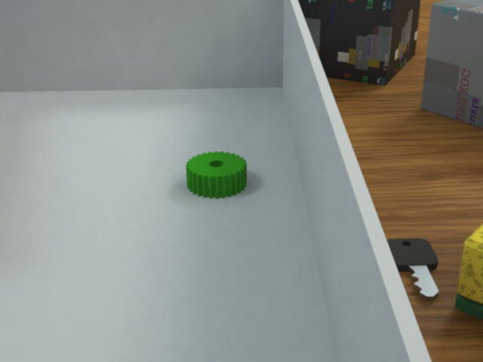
Q: How far away does the key at (416, 264) sit from the point where this was shot?
1. 18 centimetres
2. 7 centimetres
3. 30 centimetres
4. 12 centimetres
A: 3
Q: Depth reading at the gear at (216, 175)?
1. 35 centimetres
2. 18 centimetres
A: 1
Q: closer one? the surface at (72, 214) / the surface at (103, 299)
1. the surface at (72, 214)
2. the surface at (103, 299)
A: 2
Q: How far into the scene is the surface at (407, 272), counting from the camera?
1. 20 centimetres
2. 30 centimetres
3. 14 centimetres
A: 2
